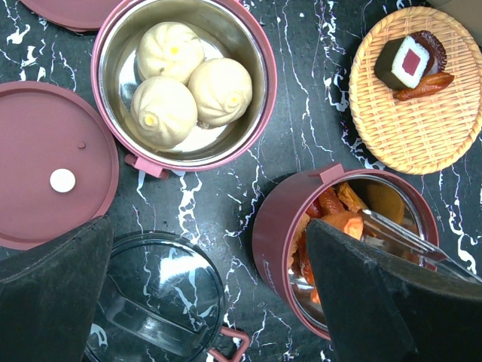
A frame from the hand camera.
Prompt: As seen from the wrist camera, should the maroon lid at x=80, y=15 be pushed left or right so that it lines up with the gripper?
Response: Right

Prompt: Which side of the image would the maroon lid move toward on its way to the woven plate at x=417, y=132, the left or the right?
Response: Right

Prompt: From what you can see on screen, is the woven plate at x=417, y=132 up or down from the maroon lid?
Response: Down

